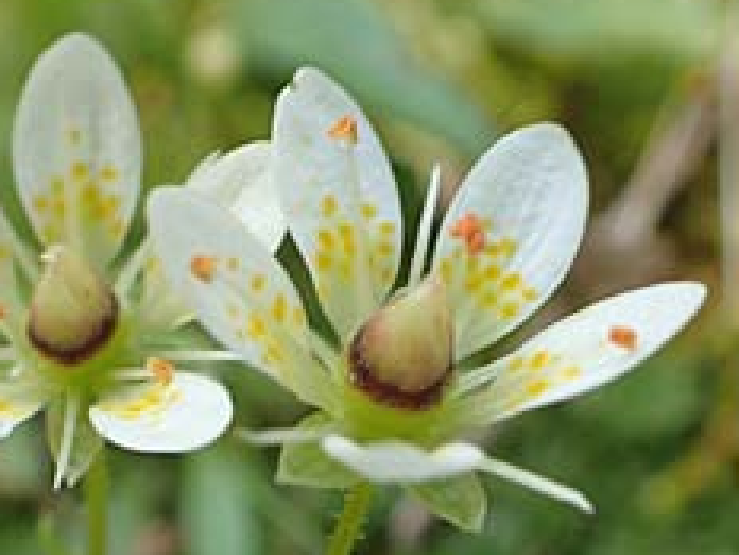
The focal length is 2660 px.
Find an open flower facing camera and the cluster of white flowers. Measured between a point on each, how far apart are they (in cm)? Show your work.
Open flower facing camera: pixel (418, 323), depth ~ 6.9 cm
Cluster of white flowers: pixel (246, 291), depth ~ 6.9 cm
Gap in the image plane ~ 0.5 cm
Depth gap = 6.9 - 6.9 = 0.0 cm
Total distance = sqrt(gap in the image plane**2 + depth gap**2) = sqrt(0.5**2 + 0.0**2) = 0.5 cm
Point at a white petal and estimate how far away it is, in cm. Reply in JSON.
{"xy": [336, 196], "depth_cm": 7.1}
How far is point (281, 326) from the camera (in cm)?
7.0
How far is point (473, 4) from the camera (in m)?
0.125
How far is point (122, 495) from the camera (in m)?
0.113
